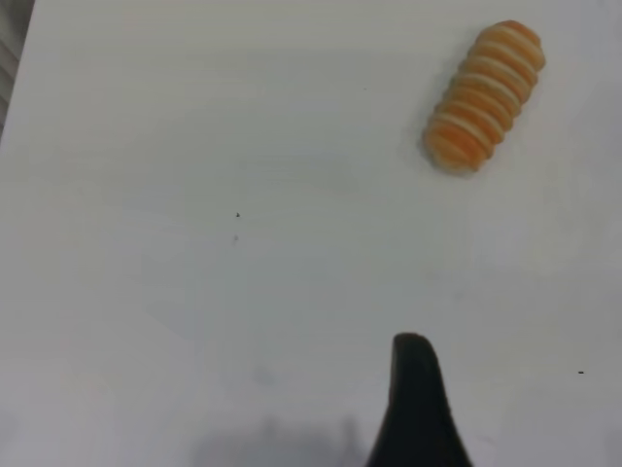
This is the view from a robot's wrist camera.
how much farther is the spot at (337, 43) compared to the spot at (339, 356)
approx. 8.6 centimetres
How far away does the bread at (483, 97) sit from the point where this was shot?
approx. 48.8 centimetres
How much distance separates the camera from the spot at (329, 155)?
approx. 51.7 centimetres
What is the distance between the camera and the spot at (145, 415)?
approx. 45.3 centimetres
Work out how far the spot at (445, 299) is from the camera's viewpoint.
approx. 47.8 centimetres
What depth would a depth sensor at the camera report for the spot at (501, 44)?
approx. 50.6 centimetres
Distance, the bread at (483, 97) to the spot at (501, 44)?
approx. 5.6 centimetres
